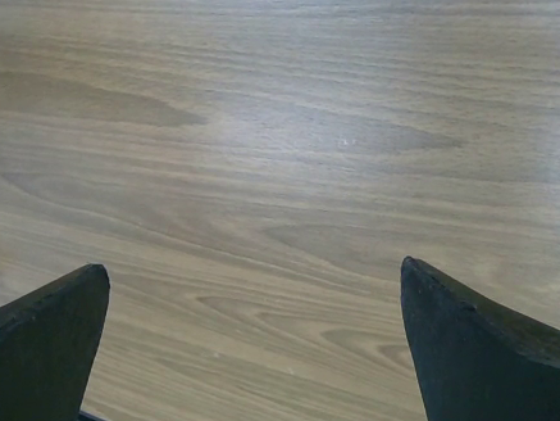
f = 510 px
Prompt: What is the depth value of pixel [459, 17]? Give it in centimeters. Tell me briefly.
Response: From the lens, pixel [459, 17] is about 20.9 centimeters away.

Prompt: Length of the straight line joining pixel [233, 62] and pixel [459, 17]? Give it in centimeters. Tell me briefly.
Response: The straight-line distance between pixel [233, 62] and pixel [459, 17] is 11.0 centimeters.

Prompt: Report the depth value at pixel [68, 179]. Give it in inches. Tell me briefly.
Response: The z-distance from the camera to pixel [68, 179] is 13.6 inches.

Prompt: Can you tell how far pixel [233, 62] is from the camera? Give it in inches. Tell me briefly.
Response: The camera sees pixel [233, 62] at a depth of 10.2 inches.

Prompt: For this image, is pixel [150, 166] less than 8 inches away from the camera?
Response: No.

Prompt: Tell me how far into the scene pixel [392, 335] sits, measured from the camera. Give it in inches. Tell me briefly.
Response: The camera is separated from pixel [392, 335] by 11.7 inches.

